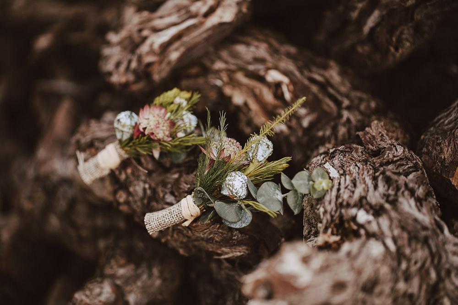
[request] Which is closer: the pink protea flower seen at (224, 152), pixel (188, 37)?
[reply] The pink protea flower seen at (224, 152).
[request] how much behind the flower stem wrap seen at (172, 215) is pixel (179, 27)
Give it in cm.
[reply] About 5.0 cm.
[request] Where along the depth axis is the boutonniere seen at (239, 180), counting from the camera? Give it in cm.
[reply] About 22.1 cm.
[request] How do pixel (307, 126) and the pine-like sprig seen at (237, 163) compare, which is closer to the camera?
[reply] The pine-like sprig seen at (237, 163).
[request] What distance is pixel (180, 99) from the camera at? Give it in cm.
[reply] About 25.4 cm.
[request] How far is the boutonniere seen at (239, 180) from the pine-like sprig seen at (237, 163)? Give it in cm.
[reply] About 1.4 cm.
